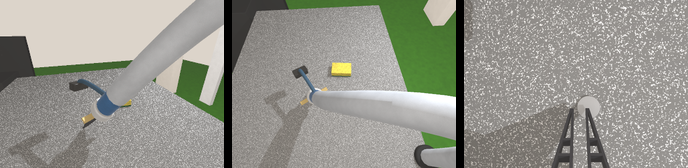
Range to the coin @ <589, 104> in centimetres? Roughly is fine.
approximately 14 centimetres
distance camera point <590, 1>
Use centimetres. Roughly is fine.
approximately 14 centimetres
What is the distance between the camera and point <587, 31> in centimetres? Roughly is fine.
approximately 14 centimetres
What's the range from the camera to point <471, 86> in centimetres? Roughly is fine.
approximately 15 centimetres
